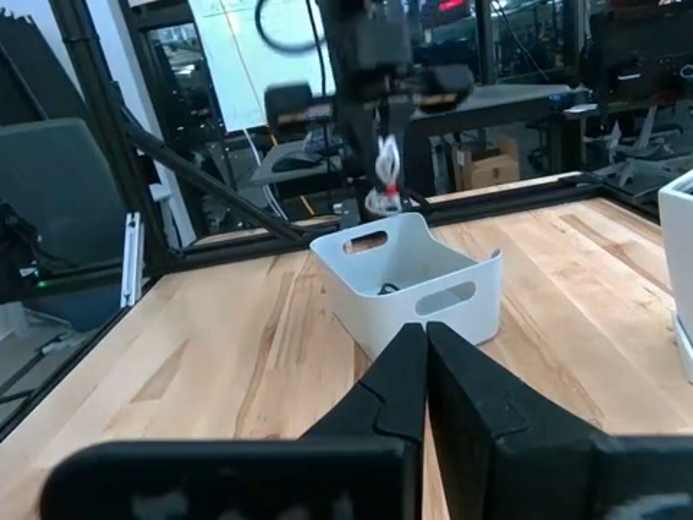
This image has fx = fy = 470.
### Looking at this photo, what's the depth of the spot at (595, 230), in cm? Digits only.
60.7

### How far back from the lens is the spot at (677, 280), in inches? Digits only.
12.4

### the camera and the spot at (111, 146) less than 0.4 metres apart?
no

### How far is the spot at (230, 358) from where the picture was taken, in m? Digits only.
0.489

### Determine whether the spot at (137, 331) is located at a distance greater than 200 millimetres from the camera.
yes

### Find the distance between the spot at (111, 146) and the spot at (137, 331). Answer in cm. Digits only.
29.2

